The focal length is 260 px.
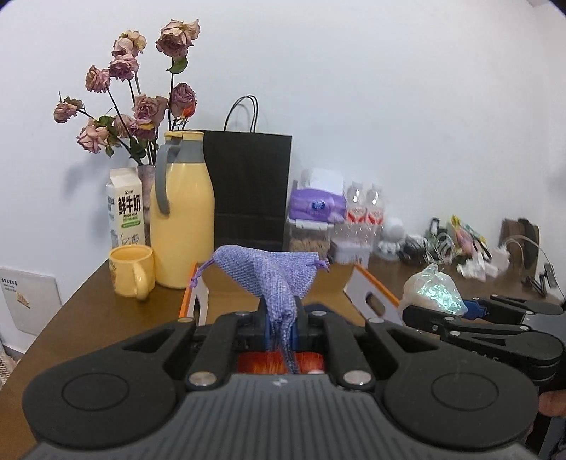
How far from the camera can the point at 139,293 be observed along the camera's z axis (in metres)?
0.412

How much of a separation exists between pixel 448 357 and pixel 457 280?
757 millimetres

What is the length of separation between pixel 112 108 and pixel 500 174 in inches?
58.04

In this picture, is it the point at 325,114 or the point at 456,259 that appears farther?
the point at 456,259

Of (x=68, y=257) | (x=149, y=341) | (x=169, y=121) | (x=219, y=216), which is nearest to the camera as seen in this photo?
(x=149, y=341)

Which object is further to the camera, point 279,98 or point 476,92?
point 476,92

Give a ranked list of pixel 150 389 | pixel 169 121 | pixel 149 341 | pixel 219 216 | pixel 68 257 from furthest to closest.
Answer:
pixel 68 257 → pixel 219 216 → pixel 169 121 → pixel 149 341 → pixel 150 389

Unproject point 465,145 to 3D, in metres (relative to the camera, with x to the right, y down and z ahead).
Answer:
(0.690, -0.342, 0.775)

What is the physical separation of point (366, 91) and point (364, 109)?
0.061m

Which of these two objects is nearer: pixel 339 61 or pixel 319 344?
pixel 319 344

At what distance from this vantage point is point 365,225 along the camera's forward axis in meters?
0.754

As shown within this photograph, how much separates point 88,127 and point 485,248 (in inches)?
50.47

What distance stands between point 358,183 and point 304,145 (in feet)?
0.624

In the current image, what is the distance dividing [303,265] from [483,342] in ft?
0.409

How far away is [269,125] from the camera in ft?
2.226

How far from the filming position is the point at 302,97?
666 mm

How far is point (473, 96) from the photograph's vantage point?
71.9cm

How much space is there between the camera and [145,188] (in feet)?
1.814

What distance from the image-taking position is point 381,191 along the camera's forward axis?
0.753m

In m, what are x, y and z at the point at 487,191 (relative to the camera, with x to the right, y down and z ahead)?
(0.860, -0.190, 0.847)

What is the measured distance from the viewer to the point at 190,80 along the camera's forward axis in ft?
1.984

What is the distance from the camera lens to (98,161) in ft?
2.050

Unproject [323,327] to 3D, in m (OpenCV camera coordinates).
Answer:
(0.016, 0.034, 0.095)
